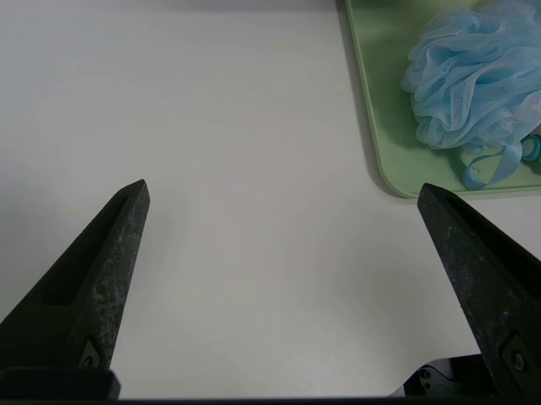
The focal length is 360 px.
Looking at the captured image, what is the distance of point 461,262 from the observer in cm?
10.3

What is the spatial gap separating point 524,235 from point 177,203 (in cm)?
33.6

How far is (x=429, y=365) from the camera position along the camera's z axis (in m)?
0.317

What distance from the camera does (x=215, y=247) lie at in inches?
12.43

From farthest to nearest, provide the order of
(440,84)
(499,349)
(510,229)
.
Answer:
(510,229), (440,84), (499,349)

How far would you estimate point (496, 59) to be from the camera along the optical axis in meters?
0.284

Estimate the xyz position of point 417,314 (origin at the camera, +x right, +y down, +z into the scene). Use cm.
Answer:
(13.1, 10.0, 32.6)

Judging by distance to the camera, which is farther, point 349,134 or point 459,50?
point 349,134

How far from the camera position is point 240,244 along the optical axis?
32.0 cm

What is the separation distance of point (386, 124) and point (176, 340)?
28.4 cm

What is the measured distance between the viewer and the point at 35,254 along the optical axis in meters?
0.292

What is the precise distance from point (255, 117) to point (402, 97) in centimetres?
15.7

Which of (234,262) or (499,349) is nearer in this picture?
(499,349)

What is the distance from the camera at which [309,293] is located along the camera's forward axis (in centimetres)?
31.7

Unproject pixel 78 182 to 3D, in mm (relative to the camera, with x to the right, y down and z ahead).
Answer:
(-170, -18, 313)

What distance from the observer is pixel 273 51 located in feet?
1.243

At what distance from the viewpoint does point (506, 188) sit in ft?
1.209

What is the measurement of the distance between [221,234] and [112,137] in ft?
0.443

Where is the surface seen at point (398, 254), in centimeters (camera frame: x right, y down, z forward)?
(11.7, 4.8, 33.9)

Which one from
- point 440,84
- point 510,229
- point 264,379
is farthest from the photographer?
point 510,229

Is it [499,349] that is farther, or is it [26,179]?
[26,179]

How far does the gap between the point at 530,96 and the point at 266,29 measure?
250 mm

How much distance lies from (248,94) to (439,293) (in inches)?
10.24
